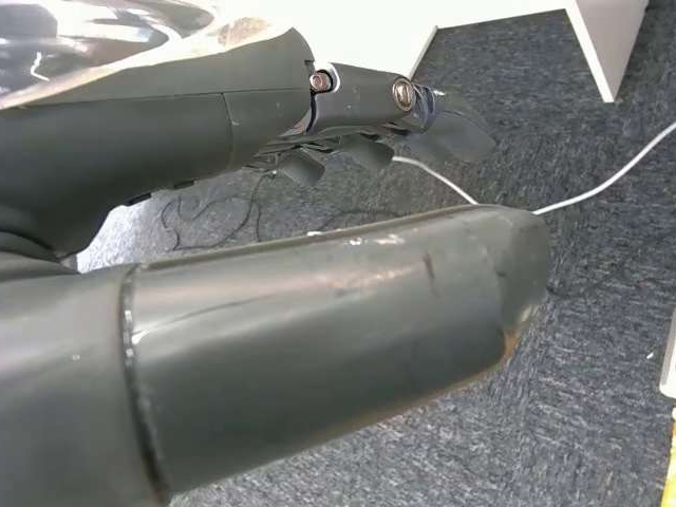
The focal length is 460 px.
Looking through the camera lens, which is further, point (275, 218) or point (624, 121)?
point (275, 218)

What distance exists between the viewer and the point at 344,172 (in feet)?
3.25

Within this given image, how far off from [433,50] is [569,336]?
74.7 cm

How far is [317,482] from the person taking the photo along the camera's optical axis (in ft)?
2.19

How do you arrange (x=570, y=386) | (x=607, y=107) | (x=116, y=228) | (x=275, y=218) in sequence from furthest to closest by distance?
1. (x=116, y=228)
2. (x=275, y=218)
3. (x=607, y=107)
4. (x=570, y=386)

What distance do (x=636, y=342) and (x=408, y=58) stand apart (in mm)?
786

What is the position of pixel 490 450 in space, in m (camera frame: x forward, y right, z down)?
(0.562, 0.193, 0.249)

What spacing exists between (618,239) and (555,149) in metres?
0.20

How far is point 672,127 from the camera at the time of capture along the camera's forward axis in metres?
0.62

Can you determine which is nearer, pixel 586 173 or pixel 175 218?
pixel 586 173

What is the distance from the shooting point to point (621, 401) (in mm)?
509

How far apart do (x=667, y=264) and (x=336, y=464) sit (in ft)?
1.73

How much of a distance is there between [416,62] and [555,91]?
0.36m

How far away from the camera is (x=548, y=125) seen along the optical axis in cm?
76.1

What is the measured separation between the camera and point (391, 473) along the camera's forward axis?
614mm

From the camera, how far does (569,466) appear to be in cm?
50.6

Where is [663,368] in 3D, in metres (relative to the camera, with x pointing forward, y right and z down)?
(0.501, 0.379, 0.134)

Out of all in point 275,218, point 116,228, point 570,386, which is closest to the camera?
point 570,386

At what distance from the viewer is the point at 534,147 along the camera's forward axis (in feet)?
2.47

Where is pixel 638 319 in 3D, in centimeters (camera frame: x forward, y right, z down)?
(54.0, 37.5, 8.3)

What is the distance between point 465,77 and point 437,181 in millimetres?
269

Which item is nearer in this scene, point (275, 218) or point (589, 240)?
point (589, 240)

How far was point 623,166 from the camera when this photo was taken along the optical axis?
65.2 cm
